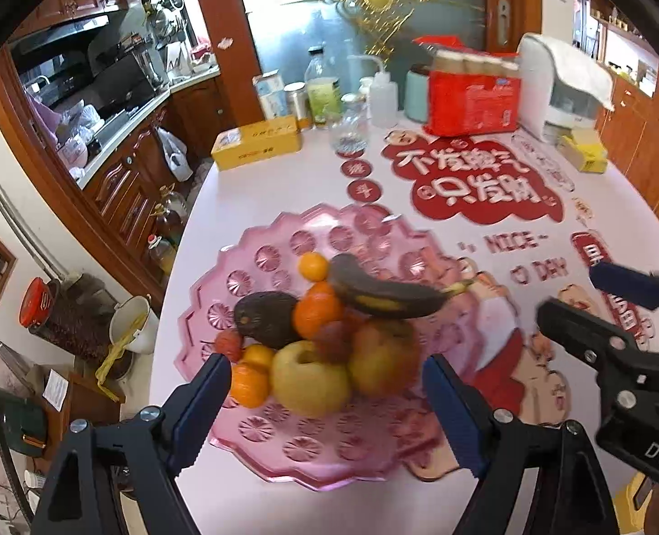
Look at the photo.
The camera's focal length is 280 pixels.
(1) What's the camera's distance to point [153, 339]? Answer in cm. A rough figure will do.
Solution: approx. 106 cm
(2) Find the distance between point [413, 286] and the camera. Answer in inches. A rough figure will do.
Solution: approx. 8 in
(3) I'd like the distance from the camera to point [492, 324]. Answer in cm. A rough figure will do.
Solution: approx. 27 cm
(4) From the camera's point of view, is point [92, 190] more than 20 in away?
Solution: yes
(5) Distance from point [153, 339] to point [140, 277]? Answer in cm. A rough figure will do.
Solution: approx. 29 cm
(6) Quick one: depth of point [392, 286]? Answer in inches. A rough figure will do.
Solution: approx. 8 in
